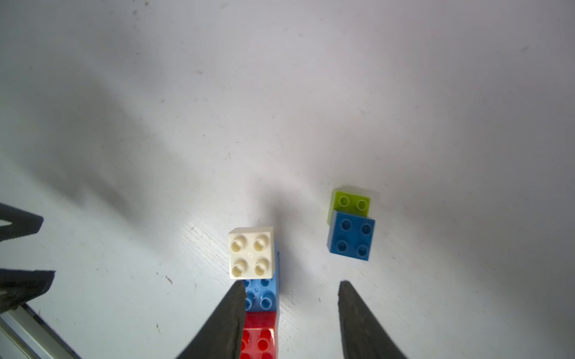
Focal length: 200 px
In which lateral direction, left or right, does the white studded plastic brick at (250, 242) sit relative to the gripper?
left
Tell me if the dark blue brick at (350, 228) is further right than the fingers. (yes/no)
yes
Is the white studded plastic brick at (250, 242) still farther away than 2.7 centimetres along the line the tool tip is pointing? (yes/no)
yes
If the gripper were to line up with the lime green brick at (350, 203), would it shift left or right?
right
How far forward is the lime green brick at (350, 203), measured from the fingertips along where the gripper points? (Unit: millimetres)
91 millimetres
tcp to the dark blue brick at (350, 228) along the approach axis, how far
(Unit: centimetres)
6.4 centimetres
